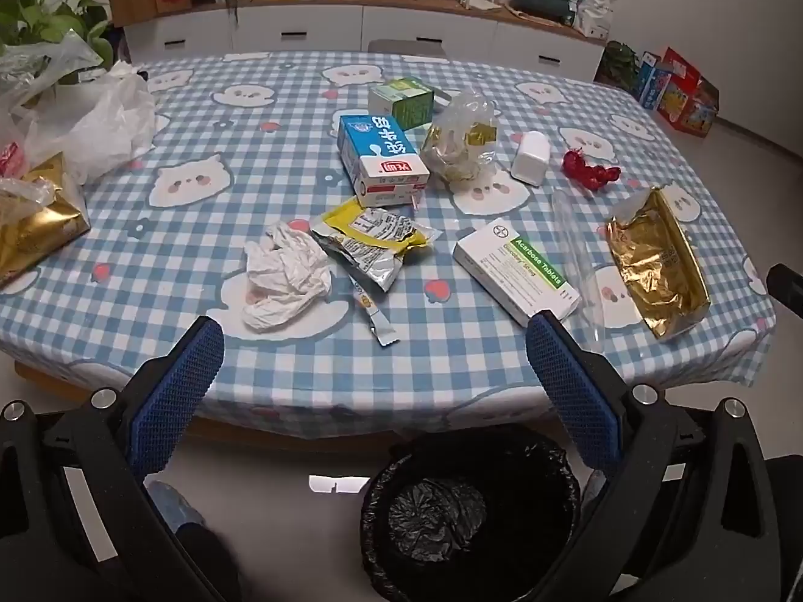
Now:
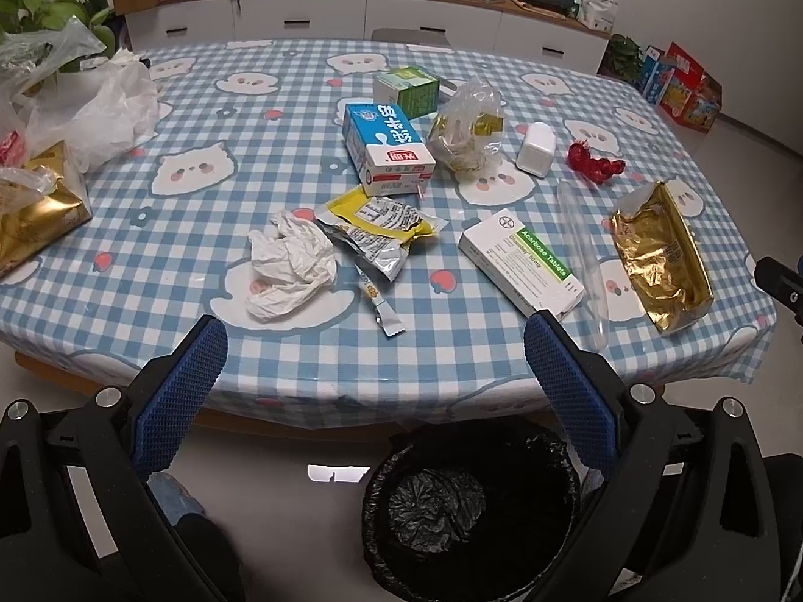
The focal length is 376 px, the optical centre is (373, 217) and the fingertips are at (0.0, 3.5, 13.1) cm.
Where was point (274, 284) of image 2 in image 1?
[270, 295]
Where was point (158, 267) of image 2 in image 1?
[156, 278]
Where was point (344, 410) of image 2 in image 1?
[340, 419]
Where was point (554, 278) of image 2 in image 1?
[548, 286]
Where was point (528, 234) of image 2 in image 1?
[522, 242]
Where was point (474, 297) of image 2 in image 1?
[468, 306]
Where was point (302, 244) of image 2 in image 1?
[297, 255]
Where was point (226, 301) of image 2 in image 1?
[222, 311]
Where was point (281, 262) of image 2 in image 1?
[276, 274]
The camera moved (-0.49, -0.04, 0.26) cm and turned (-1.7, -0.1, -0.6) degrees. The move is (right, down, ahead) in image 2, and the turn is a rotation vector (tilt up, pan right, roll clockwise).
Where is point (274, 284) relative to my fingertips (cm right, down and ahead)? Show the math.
Same point in image 1: (270, 295)
Lens distortion: small
Without the rotation = (270, 295) rotated by (1.7, 0.1, 0.6) degrees = (271, 282)
Shift in x = 271 - 274 = -3 px, too small to triangulate
Depth by eye ≈ 29.7 cm
Right of the camera ≈ -8.1 cm
Down from the camera ≈ 5.5 cm
From the fingertips = (right, down, depth) - fingertips = (-8.1, 5.5, 29.7) - (0.0, 3.5, 13.1) = (-8.1, 2.0, 16.6) cm
Would the fingertips close on that exact spot? no
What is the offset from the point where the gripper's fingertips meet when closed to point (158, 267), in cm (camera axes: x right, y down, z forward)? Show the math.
Same point in image 1: (156, 278)
Lens distortion: too large to triangulate
Depth by eye ≈ 30.3 cm
Right of the camera ≈ -19.8 cm
Down from the camera ≈ 4.6 cm
From the fingertips = (right, down, depth) - fingertips = (-19.8, 4.6, 30.3) - (0.0, 3.5, 13.1) = (-19.8, 1.1, 17.2) cm
Would the fingertips close on that exact spot? no
